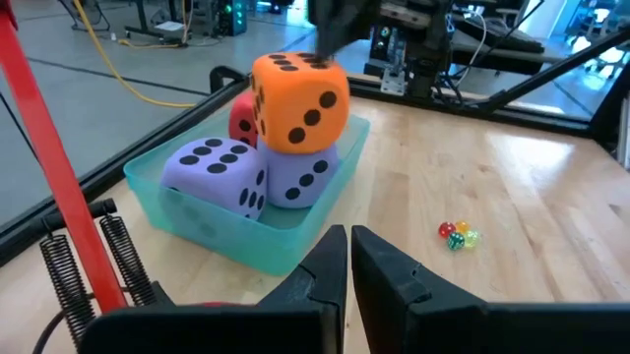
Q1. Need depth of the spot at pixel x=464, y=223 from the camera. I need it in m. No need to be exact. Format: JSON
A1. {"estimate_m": 0.36}

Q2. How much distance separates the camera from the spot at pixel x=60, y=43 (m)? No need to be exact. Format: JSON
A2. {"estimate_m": 3.59}

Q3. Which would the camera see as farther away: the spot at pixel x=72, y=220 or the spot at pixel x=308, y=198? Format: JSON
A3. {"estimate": "spot at pixel x=308, y=198"}

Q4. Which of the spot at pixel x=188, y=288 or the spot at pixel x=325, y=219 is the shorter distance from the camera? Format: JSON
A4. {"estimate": "spot at pixel x=188, y=288"}

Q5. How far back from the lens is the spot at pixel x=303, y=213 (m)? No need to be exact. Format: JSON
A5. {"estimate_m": 0.36}

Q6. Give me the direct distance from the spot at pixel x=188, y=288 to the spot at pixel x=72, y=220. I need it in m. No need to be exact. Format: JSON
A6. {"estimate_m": 0.15}

